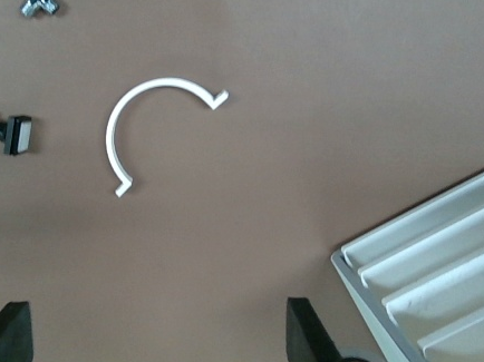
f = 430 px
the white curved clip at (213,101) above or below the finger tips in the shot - above
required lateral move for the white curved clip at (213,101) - right
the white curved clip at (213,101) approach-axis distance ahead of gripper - 40.3 cm
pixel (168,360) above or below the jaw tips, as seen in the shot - below
